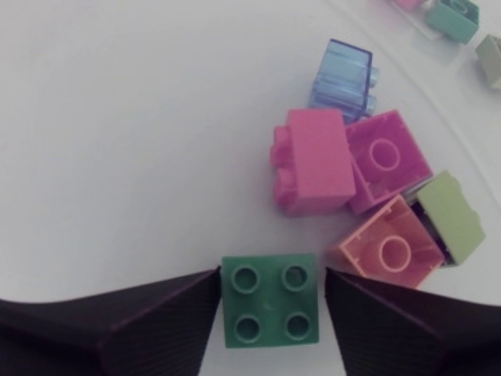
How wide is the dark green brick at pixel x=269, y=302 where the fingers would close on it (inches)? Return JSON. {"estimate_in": 1.2}
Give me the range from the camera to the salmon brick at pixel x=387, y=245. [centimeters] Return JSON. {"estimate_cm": 10.7}
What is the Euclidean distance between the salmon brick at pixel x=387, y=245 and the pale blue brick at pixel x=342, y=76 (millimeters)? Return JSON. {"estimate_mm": 66}
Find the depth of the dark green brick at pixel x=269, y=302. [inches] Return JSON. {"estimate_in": 3.8}
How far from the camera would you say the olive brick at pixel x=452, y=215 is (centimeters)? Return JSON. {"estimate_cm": 10.0}
